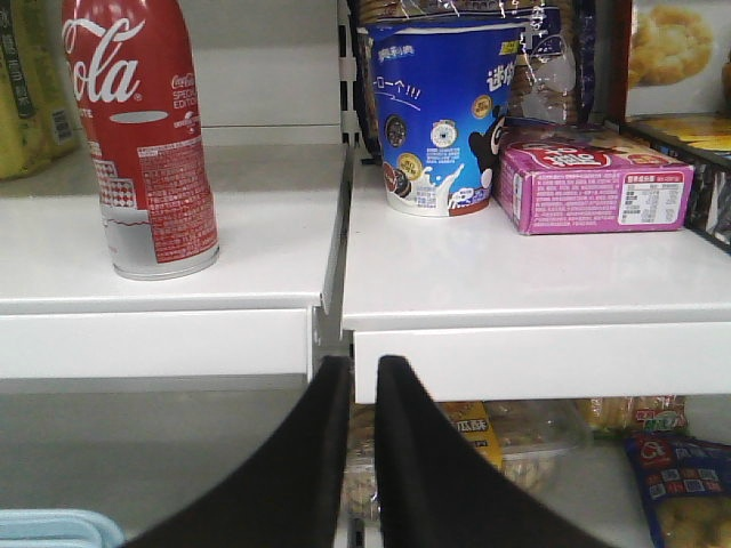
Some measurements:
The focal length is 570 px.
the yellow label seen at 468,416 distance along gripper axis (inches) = 13
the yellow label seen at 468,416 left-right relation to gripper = right
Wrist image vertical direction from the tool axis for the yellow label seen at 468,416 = down
